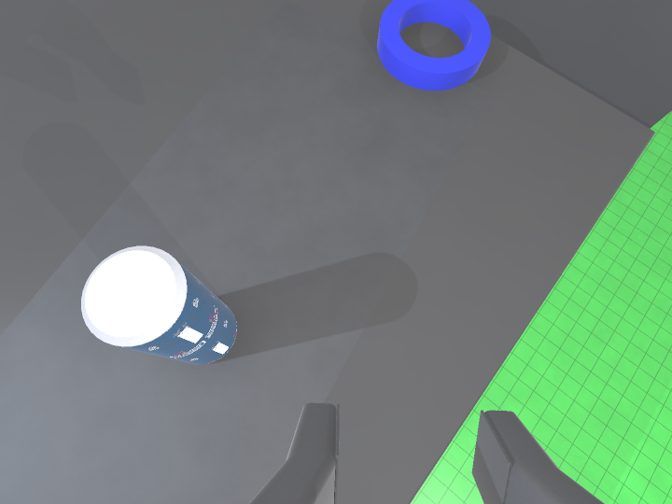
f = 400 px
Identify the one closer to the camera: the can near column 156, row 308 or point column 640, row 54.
That would be the can near column 156, row 308.
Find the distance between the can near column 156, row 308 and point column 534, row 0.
Estimated: 0.525 m.
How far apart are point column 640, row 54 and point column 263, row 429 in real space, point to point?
Somewhere around 0.537 m.
